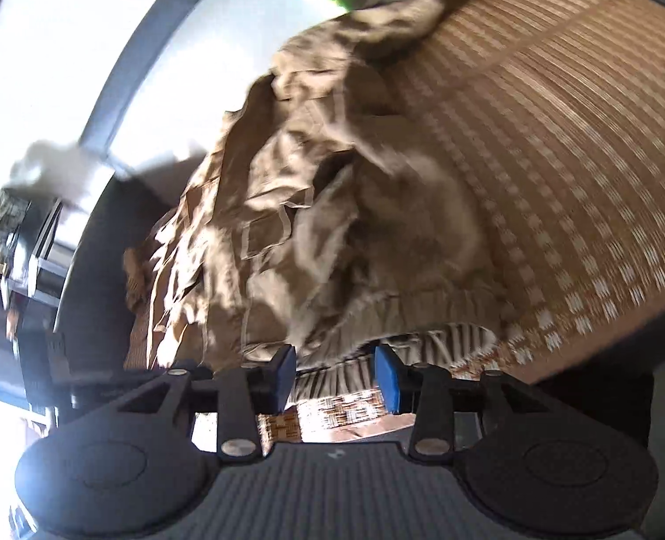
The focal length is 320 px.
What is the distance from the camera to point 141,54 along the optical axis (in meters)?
0.580

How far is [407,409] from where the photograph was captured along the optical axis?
0.287ft

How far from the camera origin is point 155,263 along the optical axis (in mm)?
607

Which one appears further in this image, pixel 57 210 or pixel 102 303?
pixel 57 210

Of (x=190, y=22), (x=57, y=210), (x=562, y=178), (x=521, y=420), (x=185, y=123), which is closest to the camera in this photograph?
(x=521, y=420)

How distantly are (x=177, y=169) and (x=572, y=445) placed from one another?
0.993 m

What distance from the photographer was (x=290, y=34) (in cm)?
57.8

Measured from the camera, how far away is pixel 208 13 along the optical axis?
529 millimetres

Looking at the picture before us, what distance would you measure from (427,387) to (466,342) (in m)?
0.120

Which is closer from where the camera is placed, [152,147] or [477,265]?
[477,265]

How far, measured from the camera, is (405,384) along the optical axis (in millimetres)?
89

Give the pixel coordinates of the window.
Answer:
[42,53]

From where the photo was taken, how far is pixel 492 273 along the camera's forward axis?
0.180m

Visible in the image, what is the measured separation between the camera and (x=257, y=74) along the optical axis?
650 mm

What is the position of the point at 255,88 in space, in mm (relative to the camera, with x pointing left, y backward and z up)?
(125, -465, 298)

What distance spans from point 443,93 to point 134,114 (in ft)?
2.709

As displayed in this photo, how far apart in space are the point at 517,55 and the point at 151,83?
0.818m

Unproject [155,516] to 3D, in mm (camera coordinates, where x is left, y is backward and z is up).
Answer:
(28, -34, -39)
